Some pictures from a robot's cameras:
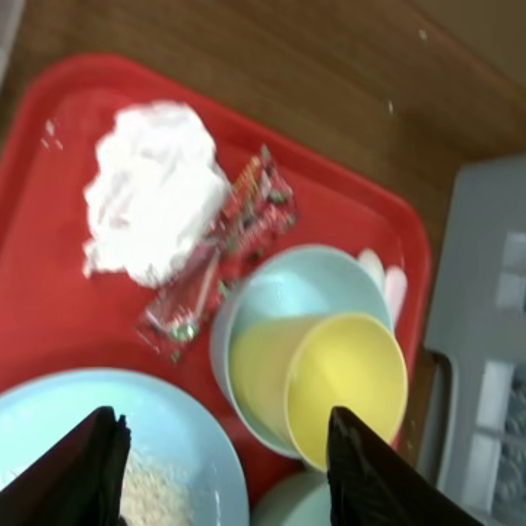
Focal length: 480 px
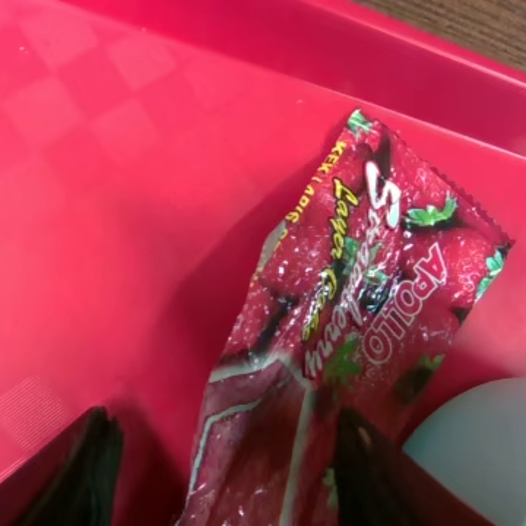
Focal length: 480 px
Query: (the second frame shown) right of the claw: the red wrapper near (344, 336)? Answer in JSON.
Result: {"value": true}
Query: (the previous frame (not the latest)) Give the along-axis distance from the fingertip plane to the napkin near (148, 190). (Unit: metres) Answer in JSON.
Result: {"value_m": 0.181}
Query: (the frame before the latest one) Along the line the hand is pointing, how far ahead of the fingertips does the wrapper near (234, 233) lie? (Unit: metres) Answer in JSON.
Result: {"value_m": 0.194}
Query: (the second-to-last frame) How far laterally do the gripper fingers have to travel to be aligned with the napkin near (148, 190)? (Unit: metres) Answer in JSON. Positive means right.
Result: {"right_m": -0.043}
